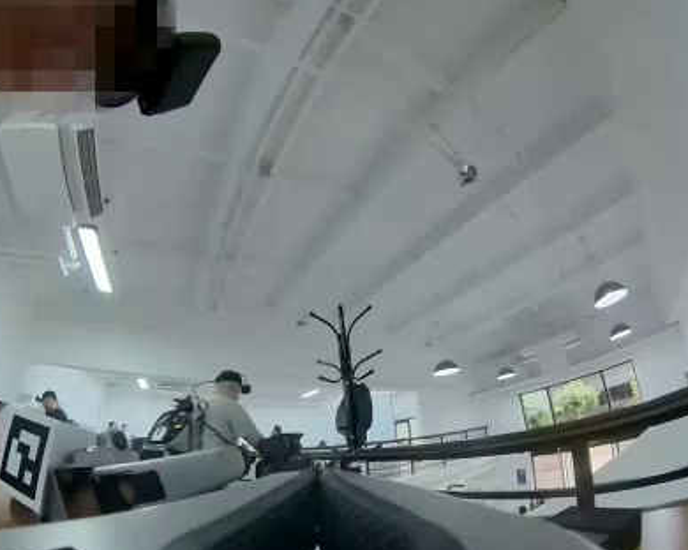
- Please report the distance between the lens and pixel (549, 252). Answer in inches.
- Approx. 210.4 in
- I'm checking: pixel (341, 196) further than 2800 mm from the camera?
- Yep
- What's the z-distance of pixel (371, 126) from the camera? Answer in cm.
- Approx. 326.5 cm
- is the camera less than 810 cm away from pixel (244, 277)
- Yep
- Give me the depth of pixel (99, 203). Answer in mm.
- Approx. 2227 mm
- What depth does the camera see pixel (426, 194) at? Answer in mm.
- Approx. 4272 mm
